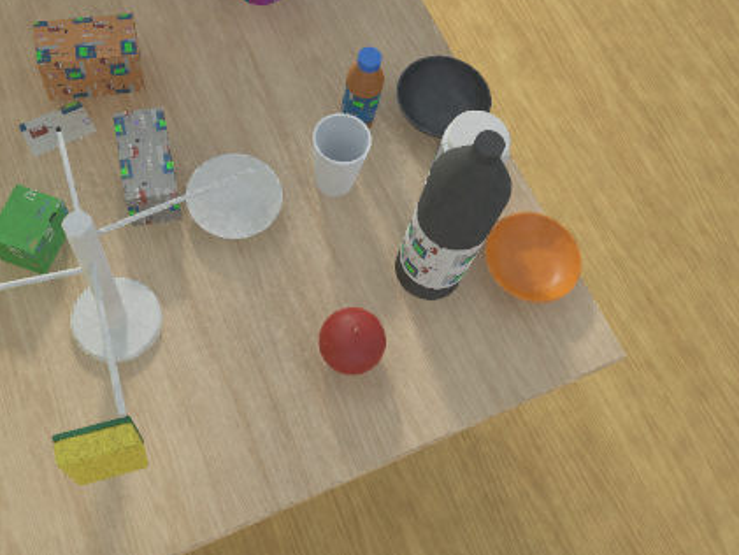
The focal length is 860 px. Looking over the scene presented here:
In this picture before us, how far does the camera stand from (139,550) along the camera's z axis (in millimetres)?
944

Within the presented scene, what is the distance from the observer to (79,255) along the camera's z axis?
0.82 m

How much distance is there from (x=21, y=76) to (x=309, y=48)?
1.299ft

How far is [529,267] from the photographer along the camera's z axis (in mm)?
1135

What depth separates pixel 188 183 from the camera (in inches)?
42.91

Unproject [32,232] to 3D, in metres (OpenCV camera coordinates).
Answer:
(-0.394, -0.053, 0.999)

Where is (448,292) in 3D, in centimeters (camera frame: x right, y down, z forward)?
(10.0, 1.8, 109.4)

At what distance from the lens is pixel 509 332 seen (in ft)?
3.61

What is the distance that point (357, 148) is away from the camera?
3.627 ft

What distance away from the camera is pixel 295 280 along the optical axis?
42.90 inches

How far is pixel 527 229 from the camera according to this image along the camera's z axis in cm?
114.7
